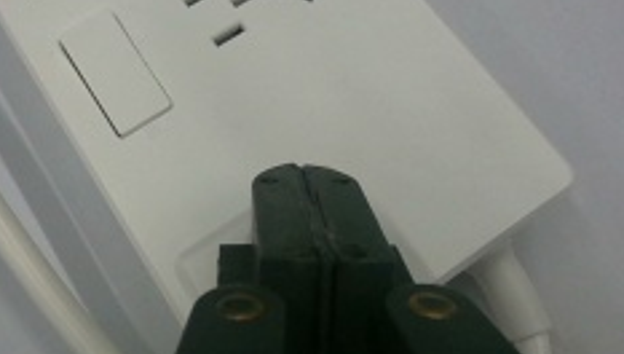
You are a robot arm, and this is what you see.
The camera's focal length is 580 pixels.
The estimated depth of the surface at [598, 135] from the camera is 6.1 inches.
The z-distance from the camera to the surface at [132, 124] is 4.8 inches.
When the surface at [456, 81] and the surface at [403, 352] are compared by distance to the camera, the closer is the surface at [403, 352].
